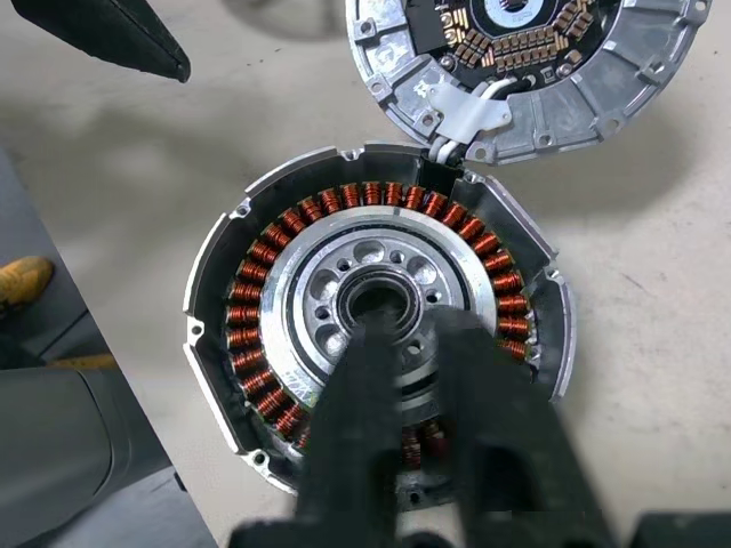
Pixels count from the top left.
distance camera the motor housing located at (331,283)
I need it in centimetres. About 11.5 centimetres
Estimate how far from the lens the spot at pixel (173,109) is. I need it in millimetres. About 167 millimetres
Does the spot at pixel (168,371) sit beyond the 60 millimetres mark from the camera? Yep
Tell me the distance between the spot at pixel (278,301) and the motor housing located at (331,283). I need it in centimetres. About 1.4 centimetres
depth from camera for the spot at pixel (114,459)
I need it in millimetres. About 270 millimetres
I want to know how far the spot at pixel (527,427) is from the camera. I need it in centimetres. About 6.4 centimetres
